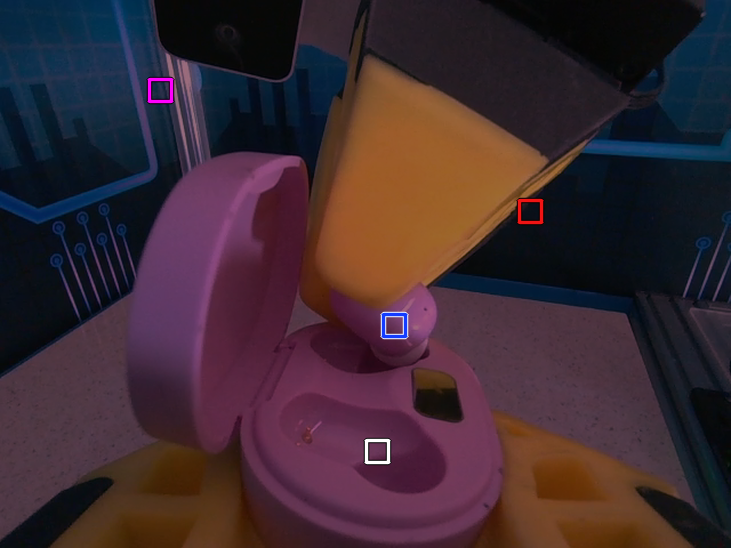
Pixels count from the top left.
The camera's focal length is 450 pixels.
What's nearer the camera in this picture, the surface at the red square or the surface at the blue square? surface at the blue square
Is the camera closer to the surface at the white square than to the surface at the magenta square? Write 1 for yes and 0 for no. 1
